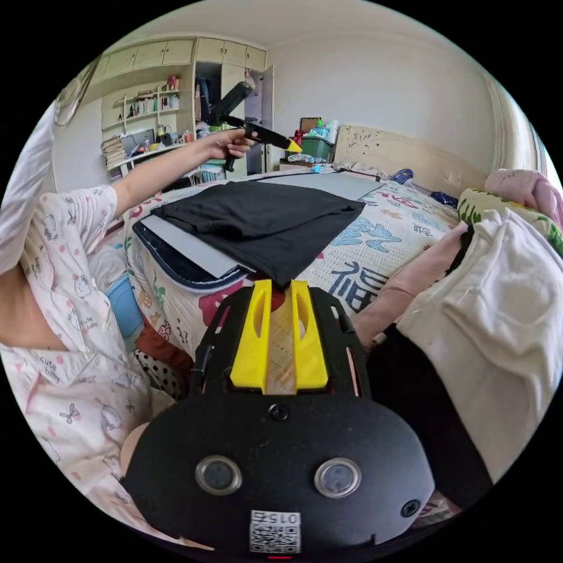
From the camera's viewpoint, the farther of the point at (227,407) and the point at (329,151) is the point at (329,151).
Measured from the camera, the point at (332,374) is 60 mm away.
From the lens, the point at (383,259) is about 262 mm away.
The extra depth of the point at (331,149) over the point at (377,258) is 1795 mm.
From where the picture was taken, the point at (321,314) is about 89 mm away.
The direct distance between the point at (331,149) and the point at (332,374) works out to 3083 mm.
